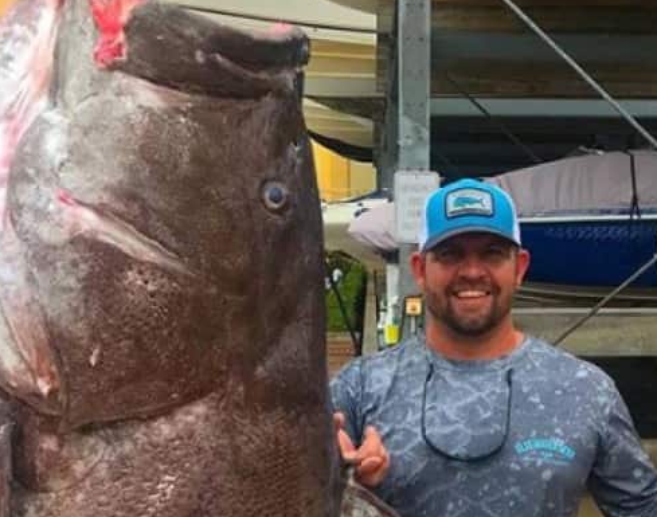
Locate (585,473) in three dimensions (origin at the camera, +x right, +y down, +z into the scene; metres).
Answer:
(0.52, 0.44, 2.05)

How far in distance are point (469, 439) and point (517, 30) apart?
387cm

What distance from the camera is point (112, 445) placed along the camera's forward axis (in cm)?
131

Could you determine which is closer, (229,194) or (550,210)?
(229,194)

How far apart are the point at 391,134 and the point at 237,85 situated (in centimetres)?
674

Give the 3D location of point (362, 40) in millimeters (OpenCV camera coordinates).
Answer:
(415, -2689, 12426)

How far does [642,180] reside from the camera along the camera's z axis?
221 inches

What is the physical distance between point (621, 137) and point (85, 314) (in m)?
10.8

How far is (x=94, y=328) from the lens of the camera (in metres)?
1.26

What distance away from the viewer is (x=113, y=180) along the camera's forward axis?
4.16ft

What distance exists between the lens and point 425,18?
13.8 feet

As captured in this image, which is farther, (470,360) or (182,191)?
(470,360)

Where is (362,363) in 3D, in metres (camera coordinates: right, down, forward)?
(0.07, 0.23, 2.21)

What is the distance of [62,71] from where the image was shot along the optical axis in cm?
128

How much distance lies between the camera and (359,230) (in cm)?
567

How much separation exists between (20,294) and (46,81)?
279mm

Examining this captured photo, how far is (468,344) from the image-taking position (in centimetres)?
211

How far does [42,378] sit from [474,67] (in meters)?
6.82

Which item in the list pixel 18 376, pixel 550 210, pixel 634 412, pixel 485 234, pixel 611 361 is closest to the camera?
pixel 18 376

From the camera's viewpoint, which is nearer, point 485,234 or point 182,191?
point 182,191

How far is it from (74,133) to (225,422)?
43 centimetres

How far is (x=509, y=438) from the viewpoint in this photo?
6.65ft

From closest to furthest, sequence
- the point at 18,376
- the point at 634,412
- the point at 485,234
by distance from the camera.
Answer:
the point at 18,376 < the point at 485,234 < the point at 634,412
